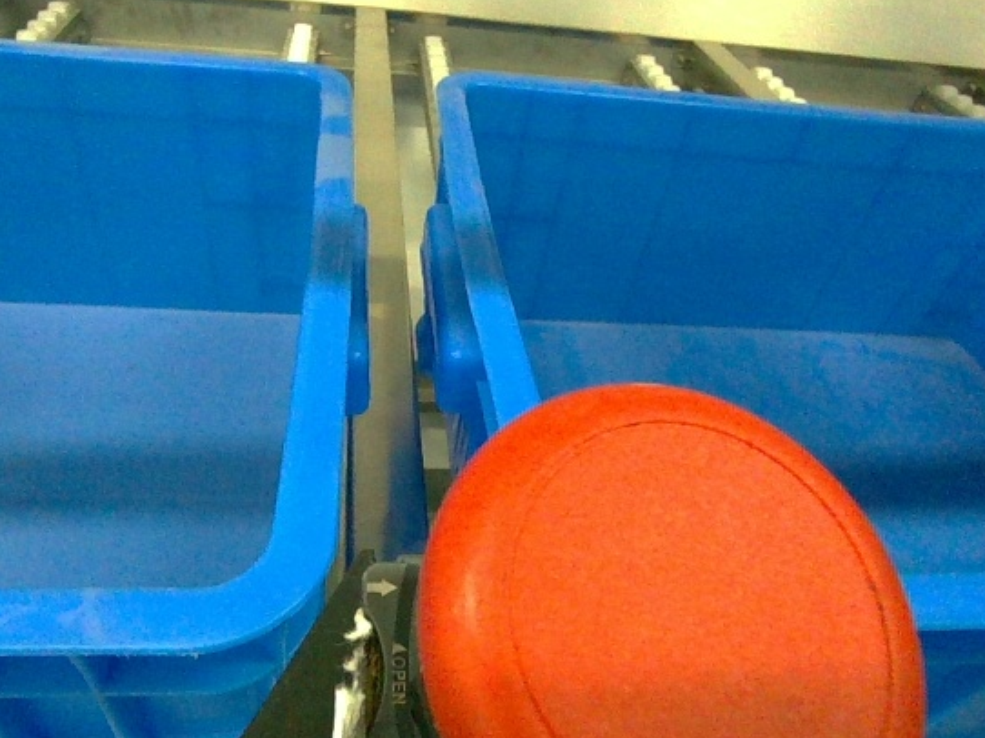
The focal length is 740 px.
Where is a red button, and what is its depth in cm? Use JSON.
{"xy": [669, 617], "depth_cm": 5.6}
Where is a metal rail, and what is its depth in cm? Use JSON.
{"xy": [388, 324], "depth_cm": 45.8}
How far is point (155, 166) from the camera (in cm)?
39.1
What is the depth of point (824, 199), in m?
0.451
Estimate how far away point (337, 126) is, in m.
0.332
